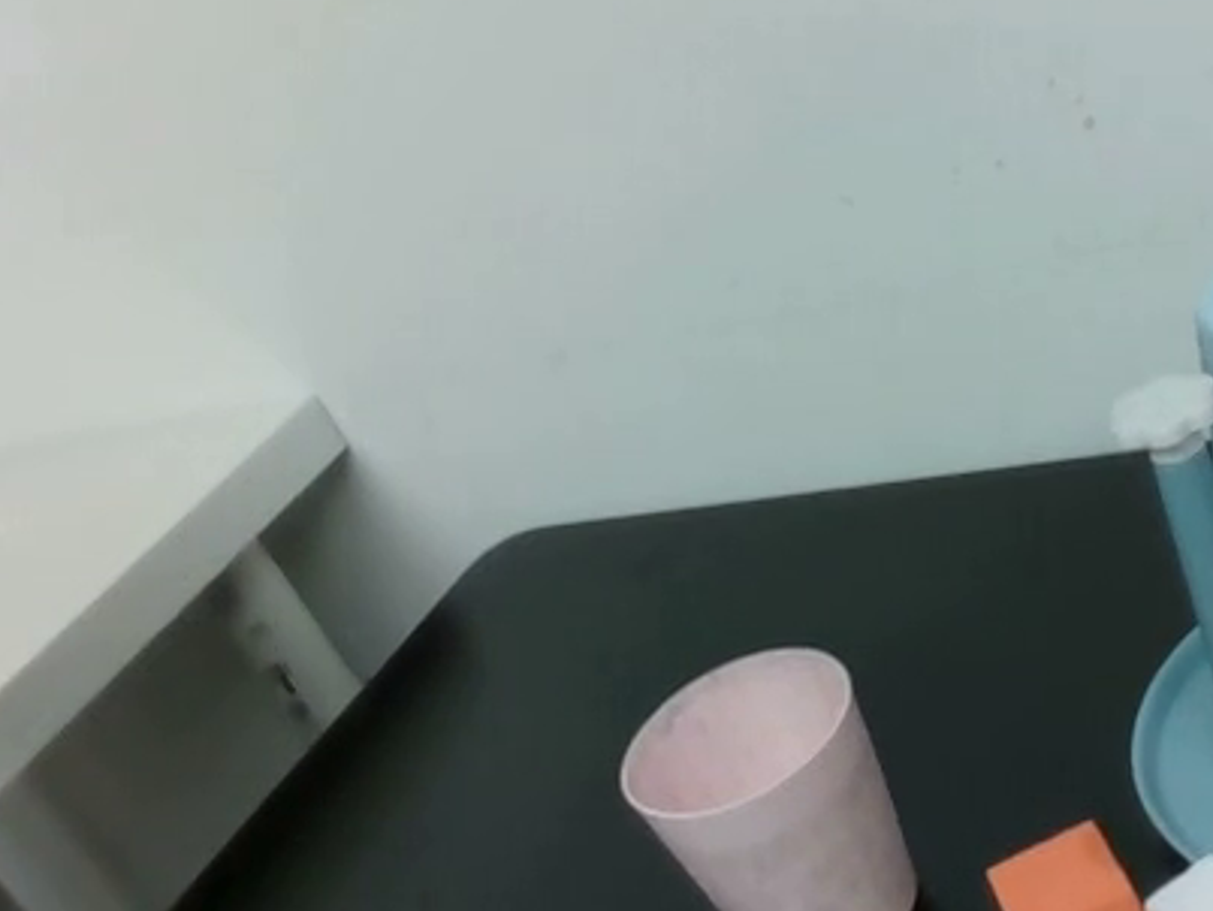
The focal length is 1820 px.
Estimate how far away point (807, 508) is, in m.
0.815
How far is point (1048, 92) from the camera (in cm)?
70.1
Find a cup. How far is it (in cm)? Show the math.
Position in the image: (770, 806)
Endpoints: (674, 857), (884, 781)
Size in the image = sqrt((884 - 674)**2 + (857 - 781)**2) = 223 px
Real size ~ 6.5 cm
Distance = focal length * real size / size in the image = 1820 * 6.5 / 223 = 53.0 cm
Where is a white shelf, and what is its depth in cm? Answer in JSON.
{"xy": [101, 565], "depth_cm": 90.5}
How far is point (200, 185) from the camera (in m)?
0.929
